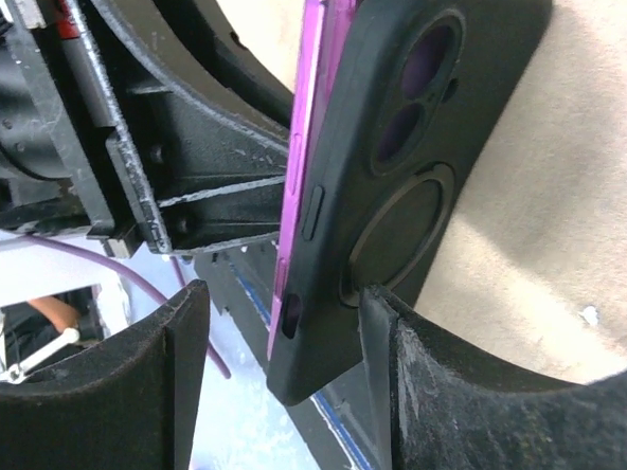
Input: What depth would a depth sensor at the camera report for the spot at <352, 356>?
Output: Estimated at 18.0 cm.
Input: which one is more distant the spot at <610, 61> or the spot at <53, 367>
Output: The more distant is the spot at <610, 61>.
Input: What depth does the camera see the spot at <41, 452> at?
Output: I'd say 5.2 cm.
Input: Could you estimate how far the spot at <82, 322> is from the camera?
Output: The spot at <82, 322> sits about 150.0 cm away.
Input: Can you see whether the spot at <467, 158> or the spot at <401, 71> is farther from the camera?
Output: The farther one is the spot at <467, 158>.
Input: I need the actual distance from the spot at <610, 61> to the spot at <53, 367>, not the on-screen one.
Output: I get 14.8 cm.
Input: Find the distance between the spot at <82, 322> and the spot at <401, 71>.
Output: About 164.2 cm.
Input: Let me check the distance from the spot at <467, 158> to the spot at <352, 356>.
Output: About 8.5 cm, straight-line.
